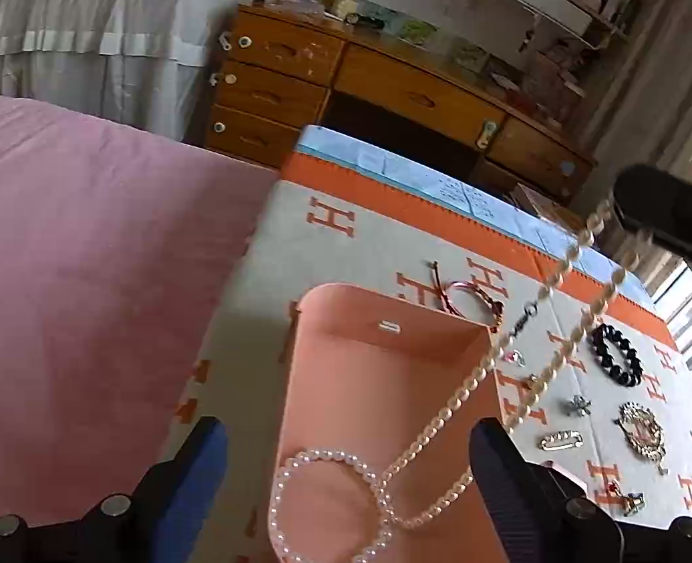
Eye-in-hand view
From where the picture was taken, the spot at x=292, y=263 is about 12.8 inches away.
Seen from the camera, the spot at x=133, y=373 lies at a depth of 13.4 inches.
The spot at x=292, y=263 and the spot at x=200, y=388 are 5.3 inches apart.
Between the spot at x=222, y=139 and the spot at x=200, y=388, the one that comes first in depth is the spot at x=200, y=388.
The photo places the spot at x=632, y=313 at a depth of 20.4 inches.
